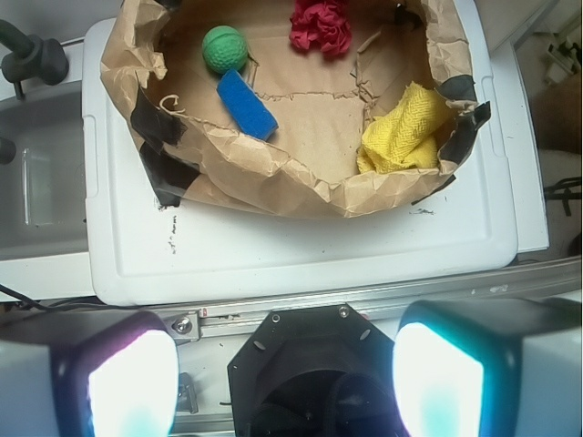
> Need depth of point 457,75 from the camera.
Point 457,75 sits about 181 millimeters away.
